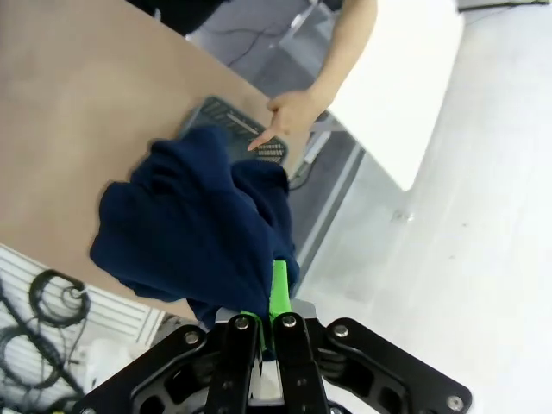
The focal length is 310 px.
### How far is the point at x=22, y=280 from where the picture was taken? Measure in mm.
About 621 mm from the camera.

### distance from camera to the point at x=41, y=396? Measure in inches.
25.9 in, roughly.

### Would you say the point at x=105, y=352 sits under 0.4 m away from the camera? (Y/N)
N

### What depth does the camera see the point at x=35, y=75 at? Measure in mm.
Roughly 461 mm from the viewpoint.

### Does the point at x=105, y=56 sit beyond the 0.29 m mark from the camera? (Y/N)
Y

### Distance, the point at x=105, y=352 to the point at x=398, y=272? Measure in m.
Close to 1.407 m.

